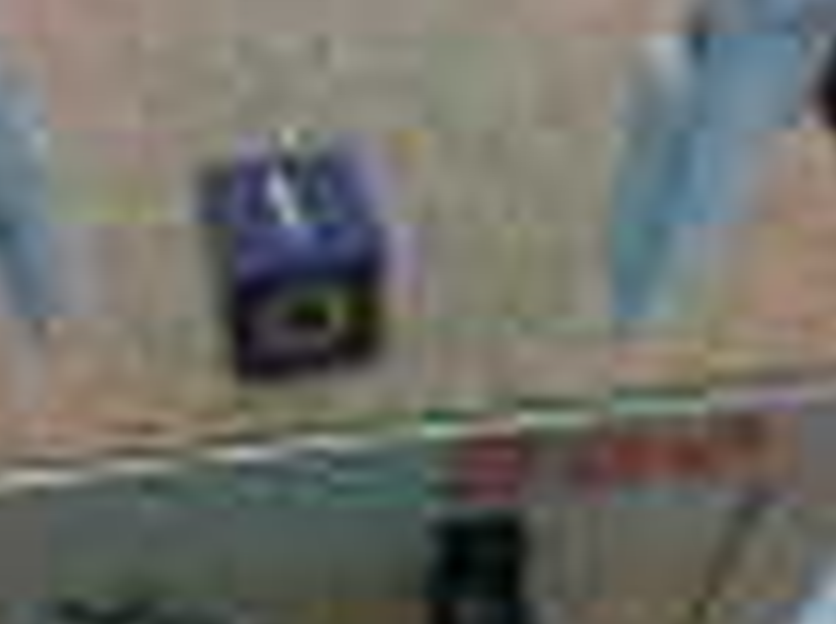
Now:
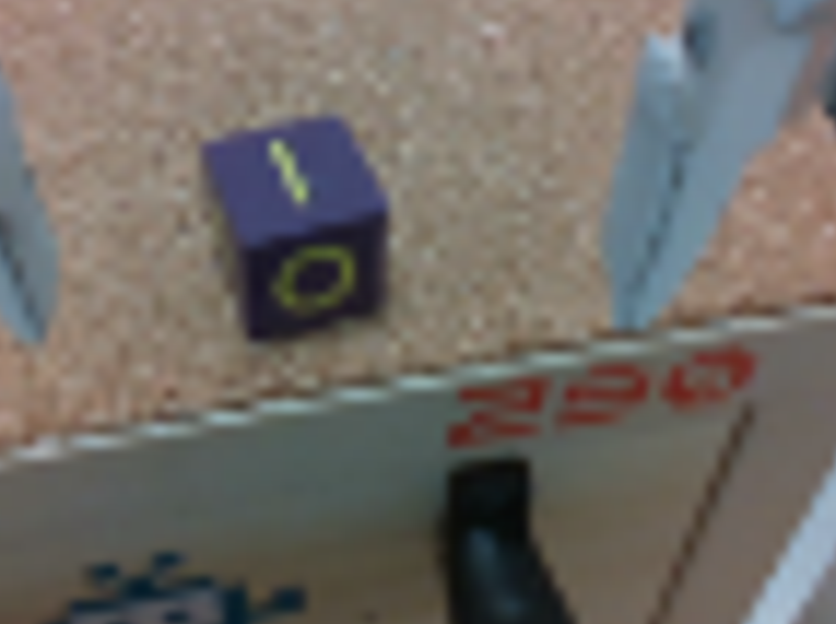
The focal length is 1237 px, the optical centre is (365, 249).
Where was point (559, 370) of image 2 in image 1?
[559, 429]
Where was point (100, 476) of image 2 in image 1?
[70, 511]
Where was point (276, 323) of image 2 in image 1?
[265, 360]
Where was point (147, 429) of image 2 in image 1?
[121, 464]
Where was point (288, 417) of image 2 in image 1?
[270, 462]
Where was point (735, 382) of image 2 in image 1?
[748, 453]
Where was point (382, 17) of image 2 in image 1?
[402, 48]
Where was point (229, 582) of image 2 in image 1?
out of view
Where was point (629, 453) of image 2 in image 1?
[632, 518]
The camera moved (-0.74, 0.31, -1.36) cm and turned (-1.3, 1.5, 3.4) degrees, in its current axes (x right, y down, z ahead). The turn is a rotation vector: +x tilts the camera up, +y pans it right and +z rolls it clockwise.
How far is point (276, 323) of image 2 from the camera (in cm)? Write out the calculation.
Same point in image 1: (265, 360)
Lens distortion: small
Without the rotation = (265, 360) rotated by (1.3, -1.5, -3.4) degrees = (238, 339)
Disparity in x = 238 - 276 = -38 px
Pixels from centre = 238 - 365 = -127 px
Depth = (focal length * move right - pixels from centre * move ahead) / disparity = (1237 * (-0.74) - (-127) * (-1.36)) / (-38) = (-915.38 - 172.72) / (-38) = -1088.1 / (-38) = 28.6 cm
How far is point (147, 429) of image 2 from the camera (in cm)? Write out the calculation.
Same point in image 1: (121, 464)
Lens distortion: small
Without the rotation = (121, 464) rotated by (1.3, -1.5, -3.4) degrees = (101, 451)
Disparity in x = 101 - 147 = -46 px
Pixels from centre = 101 - 365 = -264 px
Depth = (focal length * move right - pixels from centre * move ahead) / disparity = (1237 * (-0.74) - (-264) * (-1.36)) / (-46) = (-915.38 - 359.04) / (-46) = -1274.42 / (-46) = 27.7 cm
